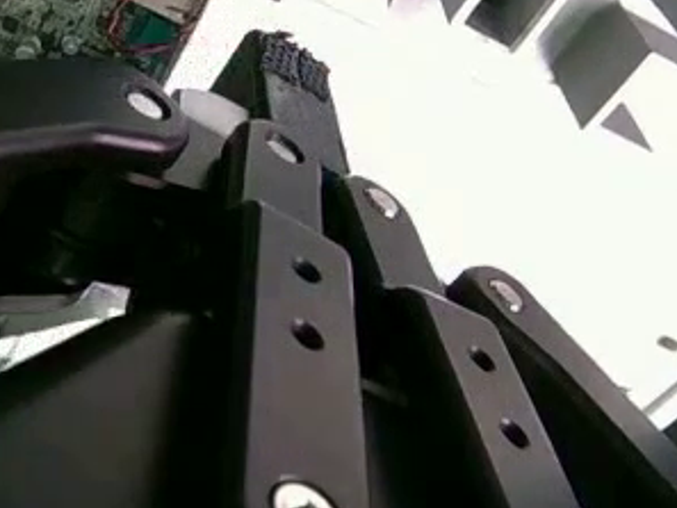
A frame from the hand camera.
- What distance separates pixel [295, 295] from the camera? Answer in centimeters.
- From where the picture was taken, pixel [295, 295] is about 9.6 cm away.
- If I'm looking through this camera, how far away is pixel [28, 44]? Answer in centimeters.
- Along the camera's viewing axis, pixel [28, 44] is 33.9 cm out.
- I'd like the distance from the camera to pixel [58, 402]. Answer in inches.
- The estimated depth of pixel [58, 402] from the camera is 3.0 in.
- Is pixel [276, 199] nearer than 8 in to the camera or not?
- Yes
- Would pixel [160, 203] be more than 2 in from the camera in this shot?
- Yes
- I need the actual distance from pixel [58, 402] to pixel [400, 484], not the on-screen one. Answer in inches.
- Straight-line distance, pixel [58, 402] to pixel [400, 484]: 1.4 in.
